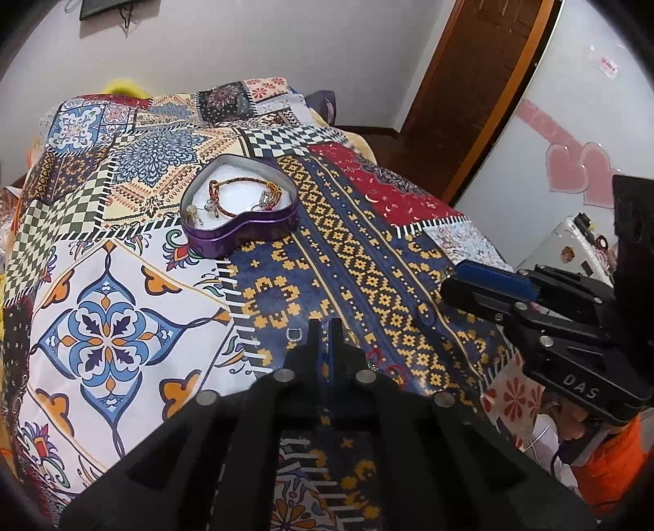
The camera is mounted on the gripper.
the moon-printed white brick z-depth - not found
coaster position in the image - not in view
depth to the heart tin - 7 in
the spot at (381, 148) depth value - 72 in
